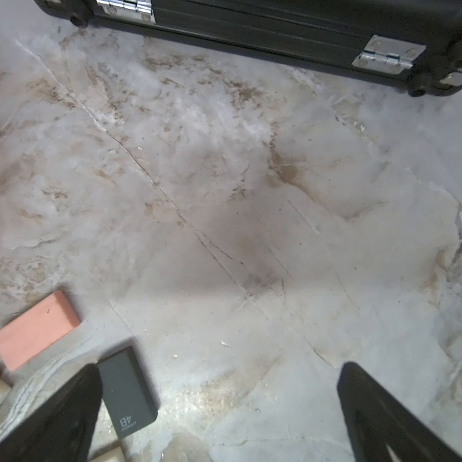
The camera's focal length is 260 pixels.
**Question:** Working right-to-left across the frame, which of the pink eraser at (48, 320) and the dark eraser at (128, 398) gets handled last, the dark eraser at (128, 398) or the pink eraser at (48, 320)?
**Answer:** The pink eraser

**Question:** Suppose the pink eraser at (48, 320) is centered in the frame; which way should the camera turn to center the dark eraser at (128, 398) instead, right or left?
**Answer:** Right

